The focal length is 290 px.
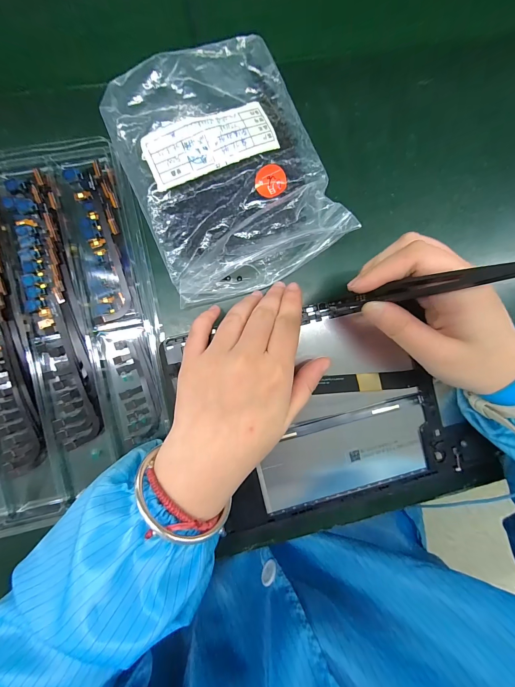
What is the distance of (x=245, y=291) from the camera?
225 mm

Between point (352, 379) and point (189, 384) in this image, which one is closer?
point (189, 384)

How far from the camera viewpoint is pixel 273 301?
204 millimetres

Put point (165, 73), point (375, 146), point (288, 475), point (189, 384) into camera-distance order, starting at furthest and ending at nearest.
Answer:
point (288, 475)
point (375, 146)
point (165, 73)
point (189, 384)

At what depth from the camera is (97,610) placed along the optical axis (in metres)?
0.141

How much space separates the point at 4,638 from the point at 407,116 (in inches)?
17.83

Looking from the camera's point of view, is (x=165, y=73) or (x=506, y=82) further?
(x=506, y=82)

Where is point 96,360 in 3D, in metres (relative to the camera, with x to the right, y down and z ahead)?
(-0.120, 0.013, 0.216)

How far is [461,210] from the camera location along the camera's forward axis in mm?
249

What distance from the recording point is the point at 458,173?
24.8cm

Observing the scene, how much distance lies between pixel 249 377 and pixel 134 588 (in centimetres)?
12.4

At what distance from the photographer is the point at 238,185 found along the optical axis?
221 mm

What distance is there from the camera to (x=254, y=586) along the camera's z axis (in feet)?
0.822

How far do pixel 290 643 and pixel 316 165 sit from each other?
34.1 cm

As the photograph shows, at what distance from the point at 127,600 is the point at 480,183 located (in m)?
0.388

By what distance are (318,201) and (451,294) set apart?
0.390ft

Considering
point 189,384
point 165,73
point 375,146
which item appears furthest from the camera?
point 375,146

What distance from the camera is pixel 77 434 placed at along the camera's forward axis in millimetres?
217

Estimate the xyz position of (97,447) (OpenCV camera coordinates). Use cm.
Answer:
(-12.2, 7.9, 21.9)

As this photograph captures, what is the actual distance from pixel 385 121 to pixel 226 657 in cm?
43.5

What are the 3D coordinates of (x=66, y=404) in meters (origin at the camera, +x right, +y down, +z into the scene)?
(-0.140, 0.045, 0.212)

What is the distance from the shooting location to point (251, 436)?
168 millimetres

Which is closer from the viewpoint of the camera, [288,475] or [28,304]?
[28,304]
